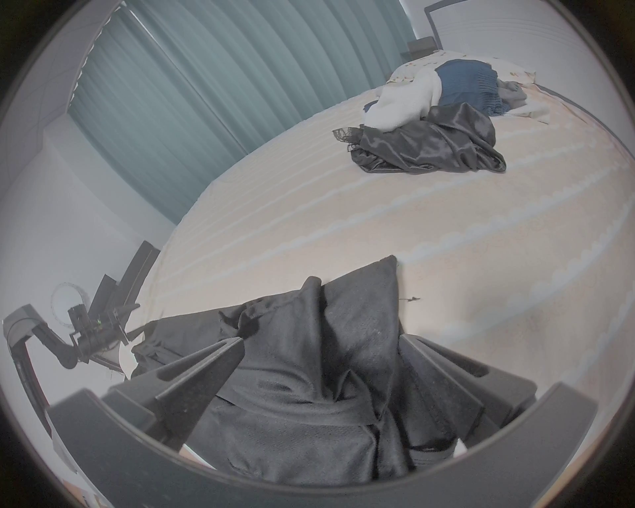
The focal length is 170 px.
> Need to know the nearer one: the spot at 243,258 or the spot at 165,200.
The spot at 243,258
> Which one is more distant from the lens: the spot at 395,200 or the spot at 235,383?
The spot at 395,200
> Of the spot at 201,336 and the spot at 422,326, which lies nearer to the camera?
The spot at 422,326
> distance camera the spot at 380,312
133mm
